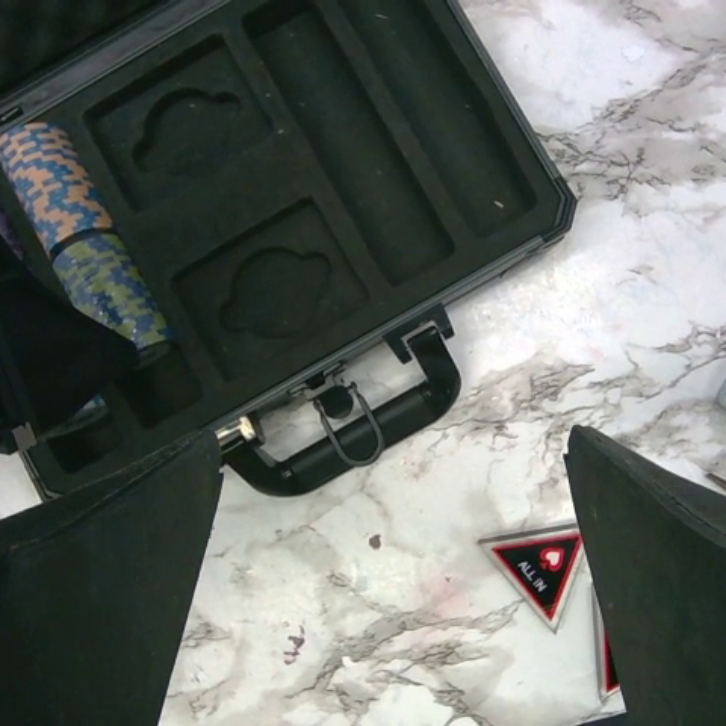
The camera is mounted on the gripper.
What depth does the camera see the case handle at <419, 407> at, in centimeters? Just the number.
34.6
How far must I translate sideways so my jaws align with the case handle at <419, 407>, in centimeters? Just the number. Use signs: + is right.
+0.9
